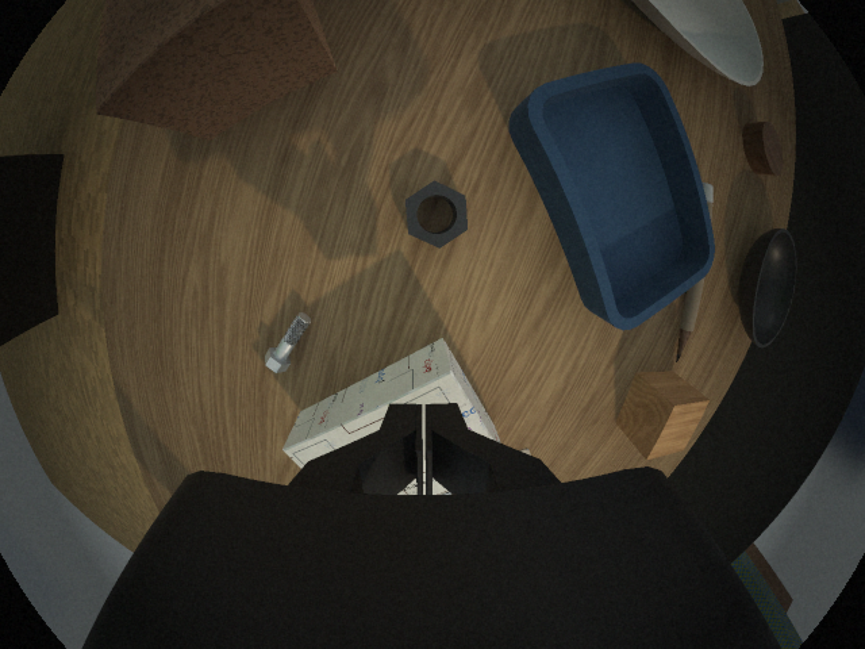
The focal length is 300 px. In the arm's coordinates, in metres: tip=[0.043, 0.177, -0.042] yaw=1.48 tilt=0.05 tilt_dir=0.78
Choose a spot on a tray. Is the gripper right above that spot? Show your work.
Tray: pixel (618, 188)
Going straight down, the gripper lands at: (422, 402)
Gap right in the picture ≈ 0.105 m
Gap up in the picture ≈ 0.100 m
Picture right, in the arm's axes = (cos(yaw), sin(yaw)) = (cos(1.48), sin(1.48)) = (0.091, 0.996)
Picture up, in the arm's axes = (-sin(yaw), cos(yaw)) = (-0.996, 0.091)
Move = gap right * picture right + gap up * picture up = 0.105 * (0.091, 0.996) + 0.100 * (-0.996, 0.091) = (-0.090, 0.114) m
Target = tip + move = (0.043, 0.177) + (-0.090, 0.114) = (-0.047, 0.291) m
Length of the move = sqrt((-0.090)^2 + 0.114^2) = 0.145 m
Lined up (within 0.02 m)? 0.145 >= 0.02, so no
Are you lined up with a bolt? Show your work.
Bolt: pixel (280, 354)
Going straight down, the gripper lands at: (422, 402)
Gap right in the picture ≈ -0.073 m
Gap up in the picture ≈ 0.010 m
Picture right, in the arm's axes = (cos(yaw), sin(yaw)) = (cos(1.48), sin(1.48)) = (0.091, 0.996)
Picture up, in the arm's axes = (-sin(yaw), cos(yaw)) = (-0.996, 0.091)
Move = gap right * picture right + gap up * picture up = -0.073 * (0.091, 0.996) + 0.010 * (-0.996, 0.091) = (-0.017, -0.072) m
Target = tip + move = (0.043, 0.177) + (-0.017, -0.072) = (0.026, 0.105) m
Length of the move = sqrt((-0.017)^2 + (-0.072)^2) = 0.074 m
Lined up (within 0.02 m)? 0.074 >= 0.02, so no
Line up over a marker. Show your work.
Marker: pixel (694, 292)
Going straight down, the gripper lands at: (422, 402)
Gap right in the picture ≈ 0.180 m
Gap up in the picture ≈ 0.045 m
Picture right, in the arm's axes = (cos(yaw), sin(yaw)) = (cos(1.48), sin(1.48)) = (0.091, 0.996)
Picture up, in the arm's axes = (-sin(yaw), cos(yaw)) = (-0.996, 0.091)
Move = gap right * picture right + gap up * picture up = 0.180 * (0.091, 0.996) + 0.045 * (-0.996, 0.091) = (-0.028, 0.183) m
Target = tip + move = (0.043, 0.177) + (-0.028, 0.183) = (0.015, 0.360) m
Length of the move = sqrt((-0.028)^2 + 0.183^2) = 0.185 m
Lined up before the move (within 0.02 m)? 0.185 >= 0.02, so no
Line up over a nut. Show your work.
Nut: pixel (458, 214)
Going straight down, the gripper lands at: (422, 402)
Gap right in the picture ≈ 0.016 m
Gap up in the picture ≈ 0.077 m
Picture right, in the arm's axes = (cos(yaw), sin(yaw)) = (cos(1.48), sin(1.48)) = (0.091, 0.996)
Picture up, in the arm's axes = (-sin(yaw), cos(yaw)) = (-0.996, 0.091)
Move = gap right * picture right + gap up * picture up = 0.016 * (0.091, 0.996) + 0.077 * (-0.996, 0.091) = (-0.075, 0.023) m
Target = tip + move = (0.043, 0.177) + (-0.075, 0.023) = (-0.032, 0.200) m
Length of the move = sqrt((-0.075)^2 + 0.023^2) = 0.078 m
Lined up before the move (within 0.02 m)? 0.078 >= 0.02, so no
